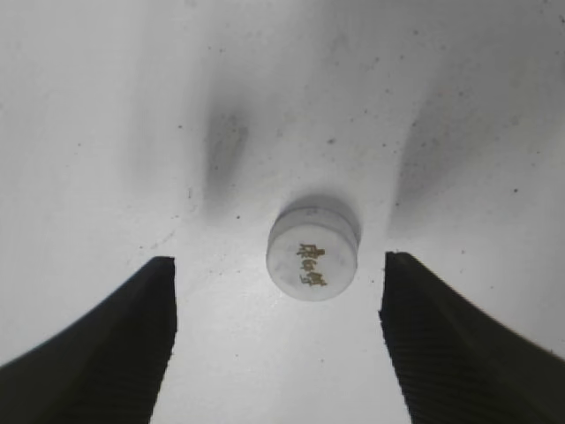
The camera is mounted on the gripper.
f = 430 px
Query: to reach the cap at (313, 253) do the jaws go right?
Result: yes
